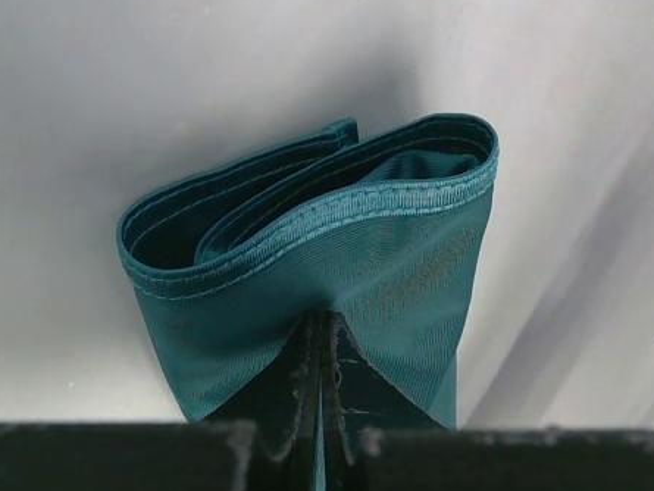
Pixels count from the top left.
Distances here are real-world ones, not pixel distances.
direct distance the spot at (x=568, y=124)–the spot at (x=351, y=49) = 0.096 meters
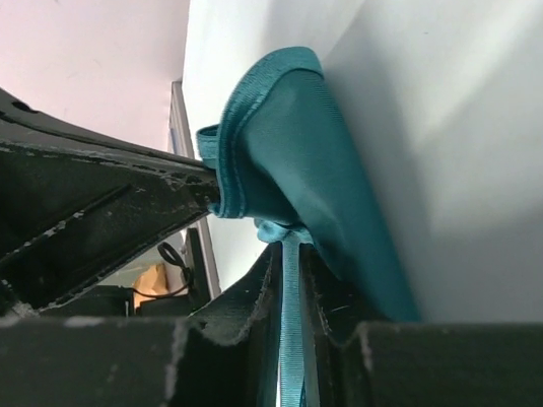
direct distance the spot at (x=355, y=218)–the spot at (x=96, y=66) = 0.468 meters
